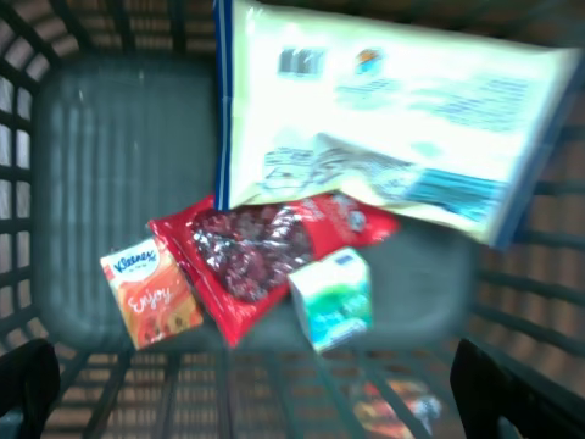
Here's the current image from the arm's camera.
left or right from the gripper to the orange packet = left
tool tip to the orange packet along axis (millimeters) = 168
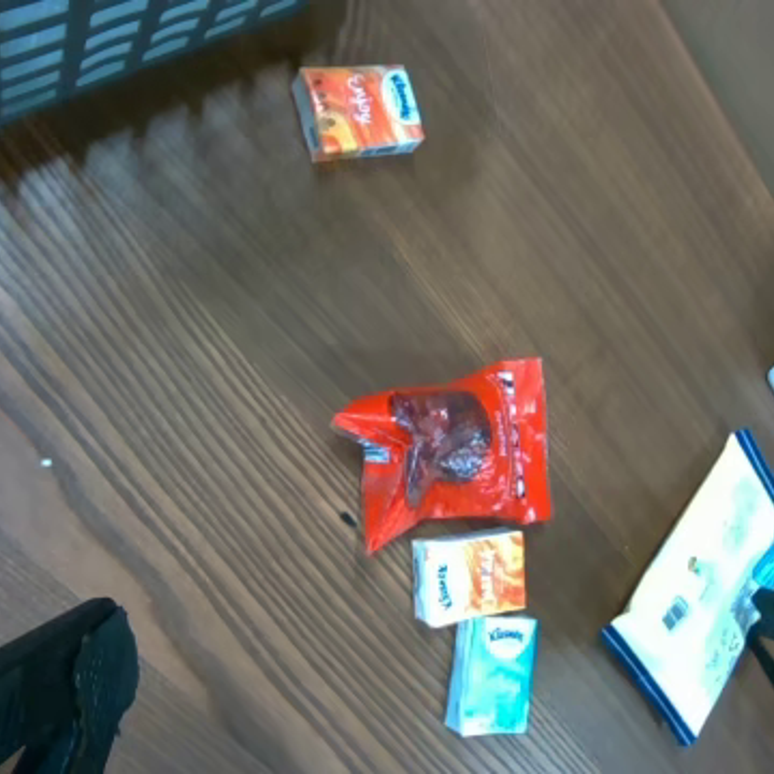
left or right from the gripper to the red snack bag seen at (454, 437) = left
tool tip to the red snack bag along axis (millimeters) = 298
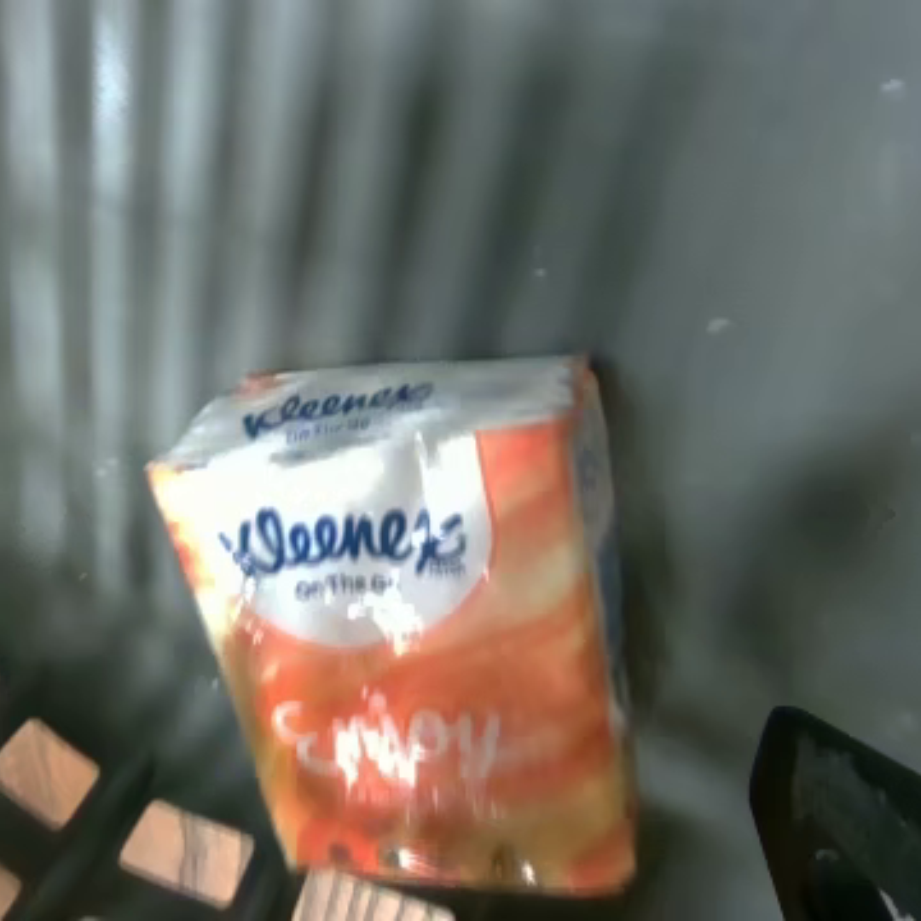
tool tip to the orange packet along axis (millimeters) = 13
